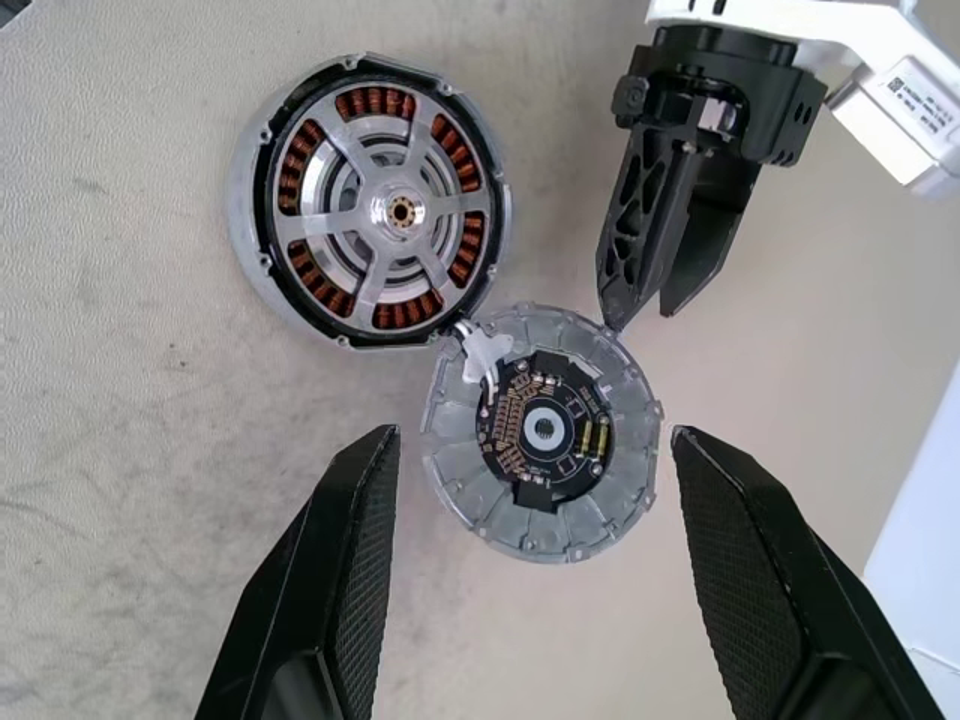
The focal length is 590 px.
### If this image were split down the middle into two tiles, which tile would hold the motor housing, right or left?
left

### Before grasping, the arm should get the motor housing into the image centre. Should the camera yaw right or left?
left

